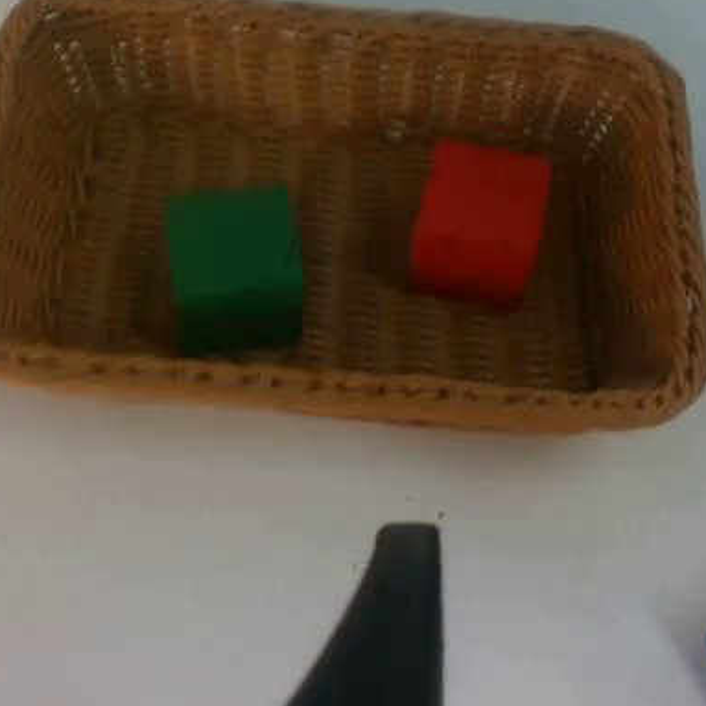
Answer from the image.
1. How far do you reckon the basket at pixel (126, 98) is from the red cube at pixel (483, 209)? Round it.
7 inches
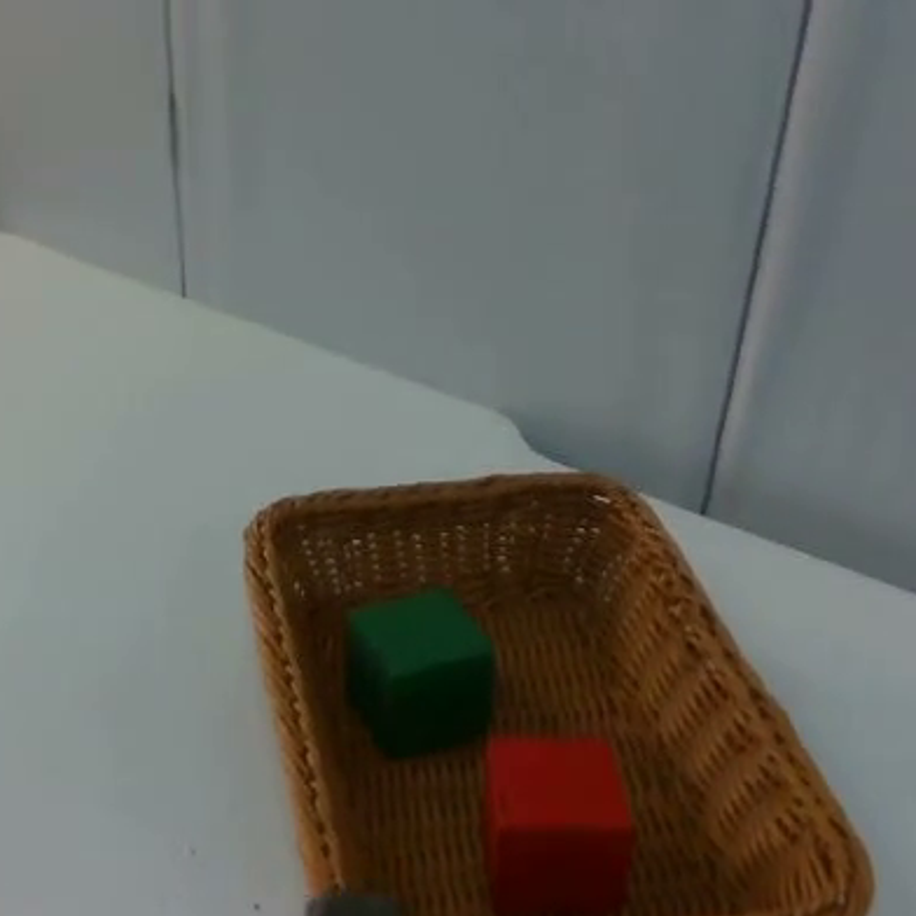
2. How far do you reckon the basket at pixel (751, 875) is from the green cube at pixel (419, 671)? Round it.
6 inches
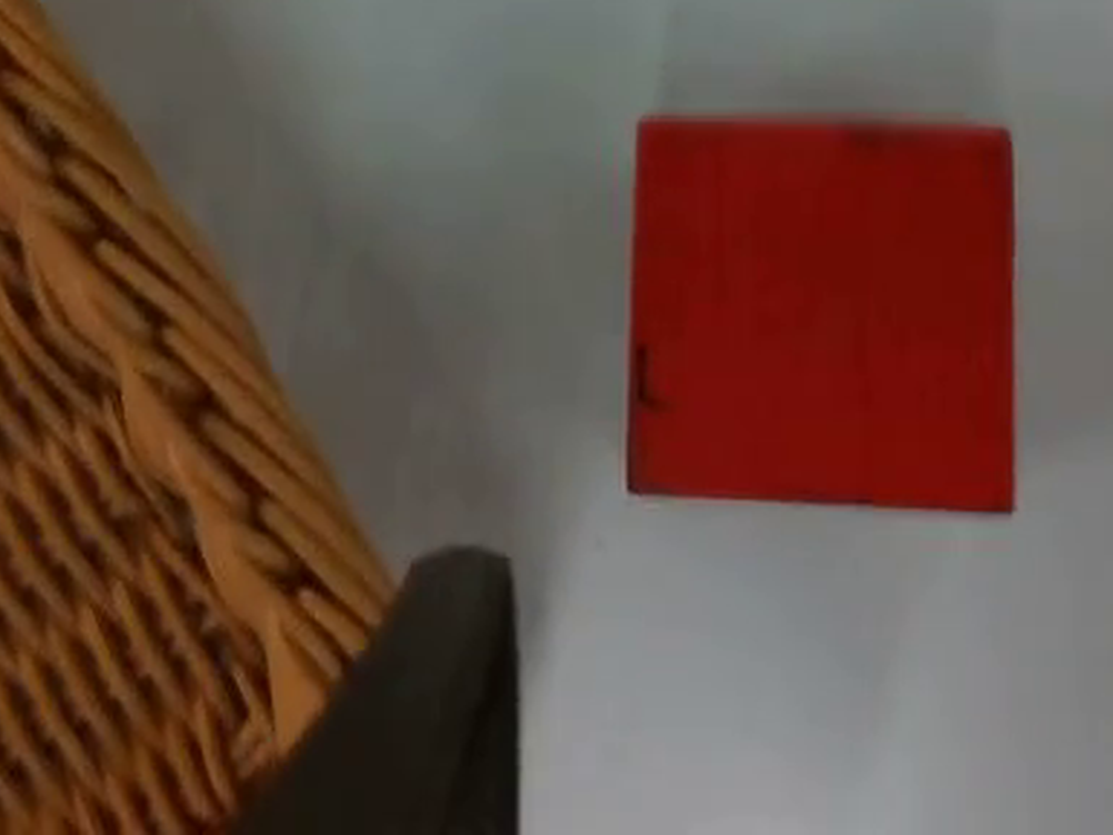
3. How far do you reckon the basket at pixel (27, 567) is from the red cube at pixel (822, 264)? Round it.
5 inches
